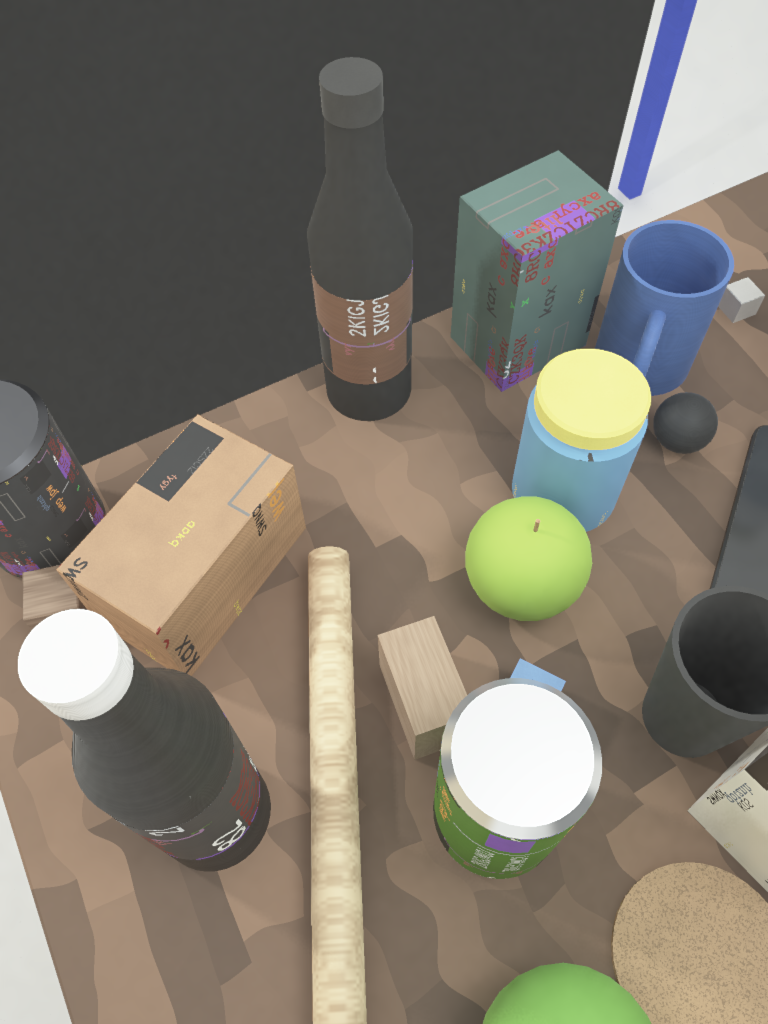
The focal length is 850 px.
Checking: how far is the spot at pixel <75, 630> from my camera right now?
about 0.262 m
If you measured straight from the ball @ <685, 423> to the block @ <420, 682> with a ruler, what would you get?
about 0.242 m
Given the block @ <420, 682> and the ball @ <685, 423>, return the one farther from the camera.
the ball
